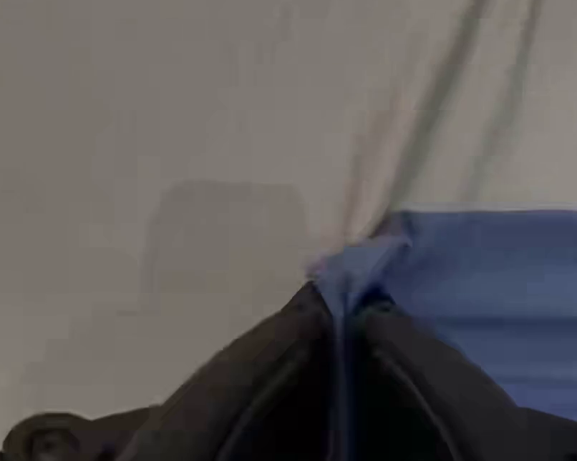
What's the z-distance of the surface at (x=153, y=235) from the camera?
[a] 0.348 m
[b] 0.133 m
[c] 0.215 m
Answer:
[b]
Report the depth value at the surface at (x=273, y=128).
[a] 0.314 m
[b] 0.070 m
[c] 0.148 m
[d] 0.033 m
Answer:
[c]
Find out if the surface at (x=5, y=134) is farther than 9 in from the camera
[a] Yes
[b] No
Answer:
[b]
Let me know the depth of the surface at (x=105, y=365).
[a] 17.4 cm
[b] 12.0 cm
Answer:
[b]
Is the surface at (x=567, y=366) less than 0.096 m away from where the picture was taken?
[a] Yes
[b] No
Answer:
[b]
